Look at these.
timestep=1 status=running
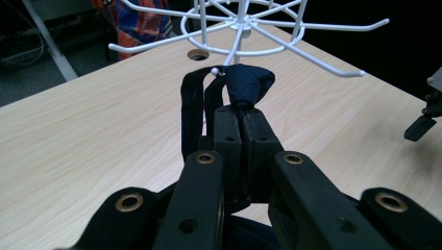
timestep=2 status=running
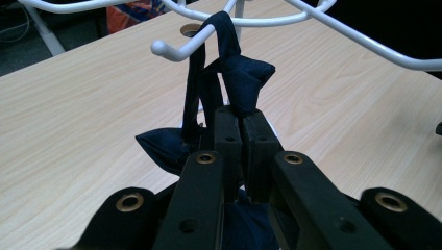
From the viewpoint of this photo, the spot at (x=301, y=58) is 16.3 inches away.
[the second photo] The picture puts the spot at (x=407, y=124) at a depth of 13.2 inches.
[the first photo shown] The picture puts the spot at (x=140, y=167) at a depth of 12.8 inches.
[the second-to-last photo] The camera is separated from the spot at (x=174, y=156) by 13.4 inches.
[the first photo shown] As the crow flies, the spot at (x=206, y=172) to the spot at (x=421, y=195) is 15.4 inches.
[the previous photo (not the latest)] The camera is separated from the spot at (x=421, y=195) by 12.6 inches.
